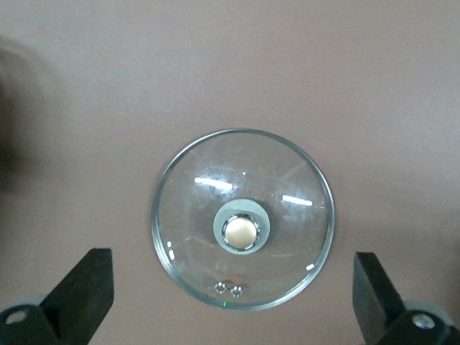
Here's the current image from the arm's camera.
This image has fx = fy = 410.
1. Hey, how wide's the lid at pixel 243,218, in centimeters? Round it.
It's about 24 cm across.
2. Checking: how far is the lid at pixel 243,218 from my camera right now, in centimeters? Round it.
Its depth is about 50 cm.
